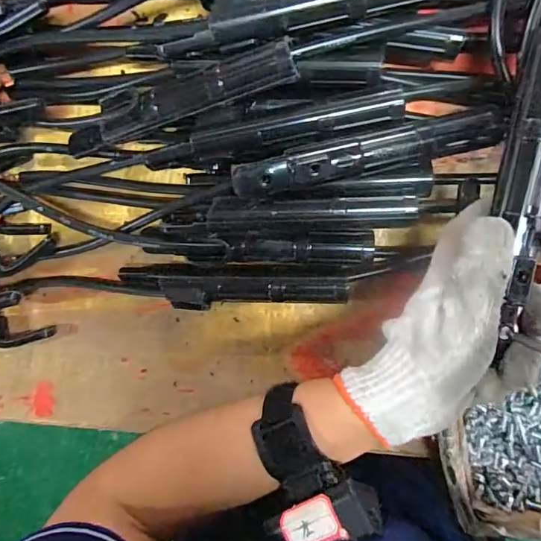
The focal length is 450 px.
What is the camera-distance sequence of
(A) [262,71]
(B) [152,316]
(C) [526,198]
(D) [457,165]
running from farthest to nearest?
(B) [152,316], (D) [457,165], (A) [262,71], (C) [526,198]

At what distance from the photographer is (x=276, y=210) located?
33.4 cm

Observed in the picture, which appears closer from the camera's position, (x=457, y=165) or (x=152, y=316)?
(x=457, y=165)

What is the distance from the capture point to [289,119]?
323 mm

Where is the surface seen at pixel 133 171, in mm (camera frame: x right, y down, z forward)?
(-121, -87, 393)

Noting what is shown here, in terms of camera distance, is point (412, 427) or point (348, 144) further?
point (348, 144)

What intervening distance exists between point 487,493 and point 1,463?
50.47 inches

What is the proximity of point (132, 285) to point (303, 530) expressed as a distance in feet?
0.739

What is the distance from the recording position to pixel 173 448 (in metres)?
0.319

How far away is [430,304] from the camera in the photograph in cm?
27.4

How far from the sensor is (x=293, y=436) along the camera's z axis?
284 mm

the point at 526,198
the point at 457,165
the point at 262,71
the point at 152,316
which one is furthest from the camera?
the point at 152,316

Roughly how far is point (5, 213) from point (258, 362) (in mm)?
253

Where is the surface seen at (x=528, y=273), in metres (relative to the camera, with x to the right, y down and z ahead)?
(0.149, 0.001, 0.265)

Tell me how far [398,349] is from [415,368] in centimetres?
1.6

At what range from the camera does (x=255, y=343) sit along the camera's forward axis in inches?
15.54

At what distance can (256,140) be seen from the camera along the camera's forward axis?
0.327 m

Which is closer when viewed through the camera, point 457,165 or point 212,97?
point 212,97

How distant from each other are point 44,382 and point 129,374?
0.082 metres

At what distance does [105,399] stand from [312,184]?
0.890 feet

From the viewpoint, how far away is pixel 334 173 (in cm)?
31.9

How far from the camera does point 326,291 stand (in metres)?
0.358

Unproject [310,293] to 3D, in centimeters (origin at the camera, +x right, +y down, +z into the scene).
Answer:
(3.1, 1.8, 36.0)
